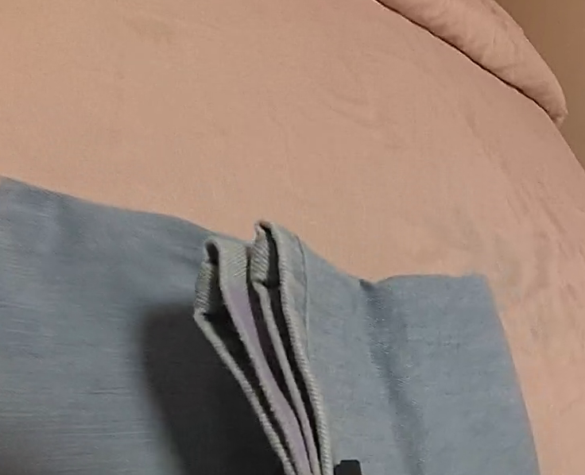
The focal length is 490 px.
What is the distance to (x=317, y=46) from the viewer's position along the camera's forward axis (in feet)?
1.354

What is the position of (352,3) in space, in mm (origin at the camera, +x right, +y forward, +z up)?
(66, 550, 292)

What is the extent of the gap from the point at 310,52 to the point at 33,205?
29.9cm

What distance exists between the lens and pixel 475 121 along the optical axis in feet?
1.810

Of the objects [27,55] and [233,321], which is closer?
[233,321]

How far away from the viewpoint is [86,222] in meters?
0.166

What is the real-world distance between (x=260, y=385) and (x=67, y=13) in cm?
26.8

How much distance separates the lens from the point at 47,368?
0.135 meters

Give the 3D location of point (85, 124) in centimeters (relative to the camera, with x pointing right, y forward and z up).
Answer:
(-9.8, 21.7, 5.8)

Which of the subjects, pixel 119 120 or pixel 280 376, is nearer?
pixel 280 376

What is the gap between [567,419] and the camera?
1.011ft

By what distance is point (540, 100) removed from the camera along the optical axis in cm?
85.5

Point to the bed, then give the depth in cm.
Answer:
(243, 93), 30.3 cm

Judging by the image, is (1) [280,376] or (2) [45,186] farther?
(2) [45,186]

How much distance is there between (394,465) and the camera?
165 millimetres

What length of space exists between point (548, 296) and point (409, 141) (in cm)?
18.8

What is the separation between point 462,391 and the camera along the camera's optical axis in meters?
0.201

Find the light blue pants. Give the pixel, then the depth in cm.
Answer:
[5,403], 12.3 cm

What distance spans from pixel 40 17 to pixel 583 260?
1.947ft
